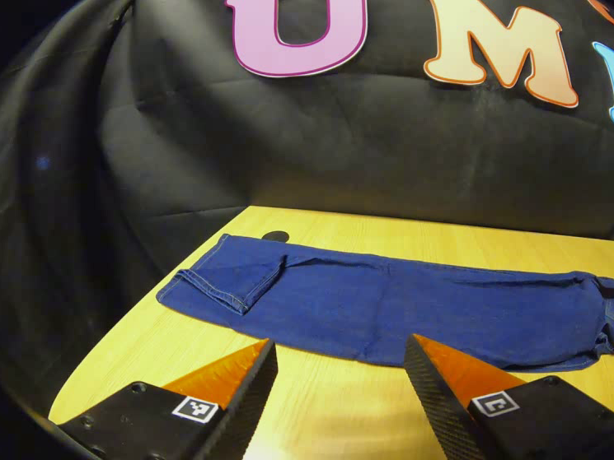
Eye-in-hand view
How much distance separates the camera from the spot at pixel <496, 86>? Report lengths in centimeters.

I'd estimate 31.0cm.

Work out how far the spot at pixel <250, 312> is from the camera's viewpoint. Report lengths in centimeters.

Close to 34.1cm.

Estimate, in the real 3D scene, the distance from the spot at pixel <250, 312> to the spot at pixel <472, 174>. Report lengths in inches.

Close to 18.9in.

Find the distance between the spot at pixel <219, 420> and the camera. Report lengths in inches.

Roughly 2.5in.

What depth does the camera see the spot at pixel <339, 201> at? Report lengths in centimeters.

The camera is 56.6cm from the spot at pixel <339, 201>.

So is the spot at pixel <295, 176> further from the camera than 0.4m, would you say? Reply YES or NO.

YES

